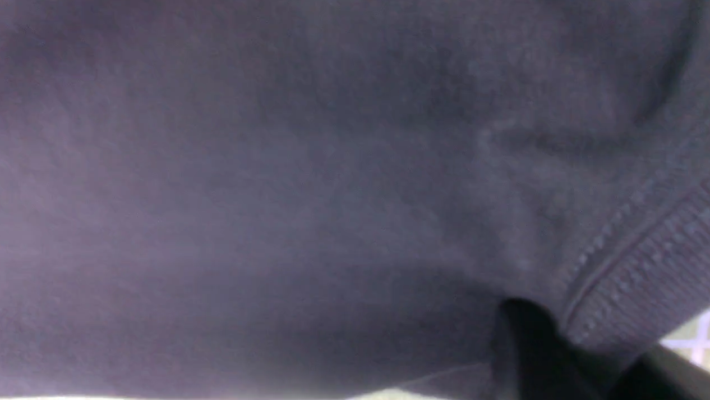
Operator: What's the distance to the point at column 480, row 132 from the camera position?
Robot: 4.4 in
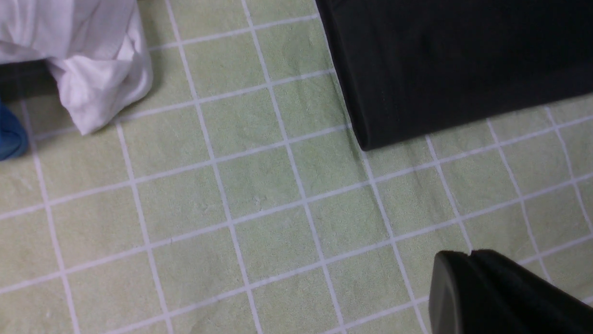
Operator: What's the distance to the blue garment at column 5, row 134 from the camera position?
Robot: 9.2 in
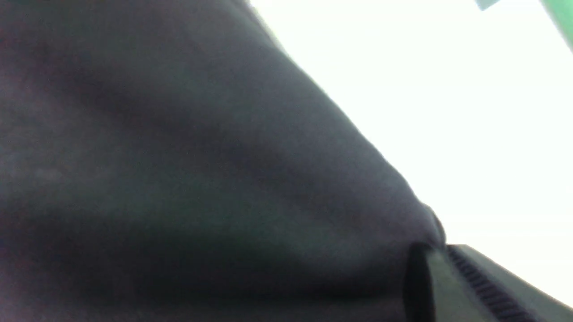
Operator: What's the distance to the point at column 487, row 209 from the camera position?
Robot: 6.7 in
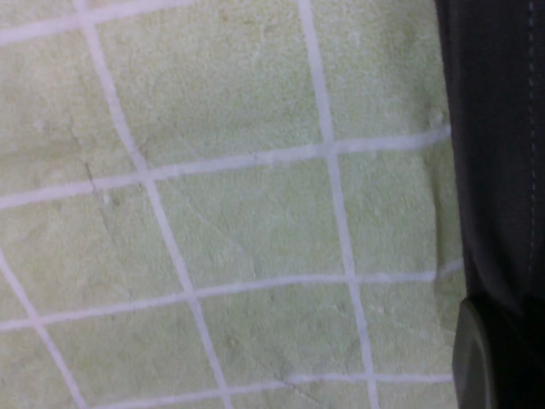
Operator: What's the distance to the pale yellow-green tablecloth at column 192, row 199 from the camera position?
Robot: 5.3 in
